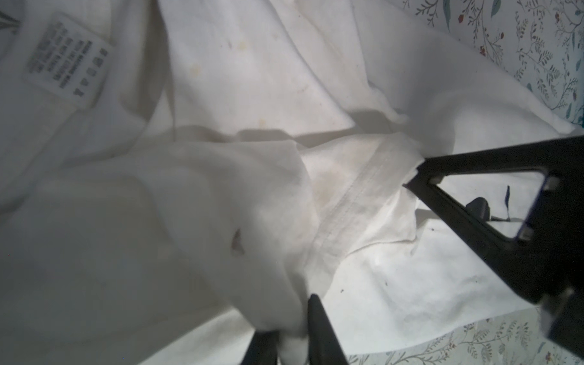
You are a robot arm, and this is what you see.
I'd like to know the distance between the care label seen at column 66, row 58 and the point at column 418, row 274. Report lengths in centimetres. Roughly 26.1 cm in a straight line.
By how much does the camera's distance to the point at column 394, row 241 exceed its distance to the point at column 61, row 279, in centimetres? Depth difference is 6.4 cm.
At what distance from the camera does the care label seen at column 66, row 58 appear, in centimetres? 9.4 cm, roughly.
